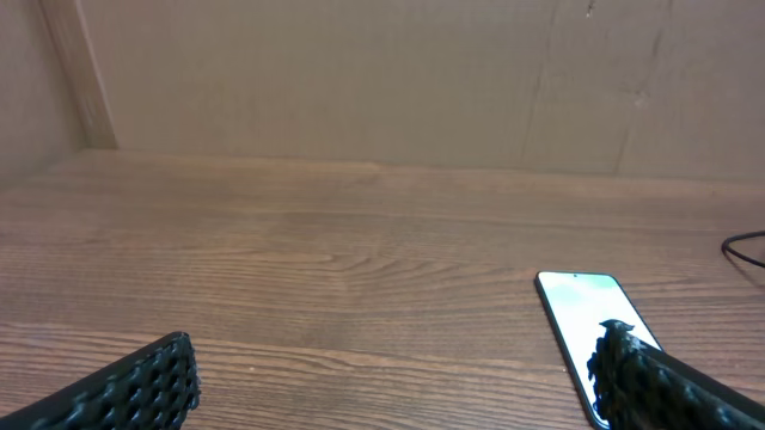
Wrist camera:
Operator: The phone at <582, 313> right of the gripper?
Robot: yes
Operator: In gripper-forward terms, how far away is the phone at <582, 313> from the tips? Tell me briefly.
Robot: Something like 184 mm.
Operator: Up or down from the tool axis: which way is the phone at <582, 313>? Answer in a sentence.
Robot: Shift down.
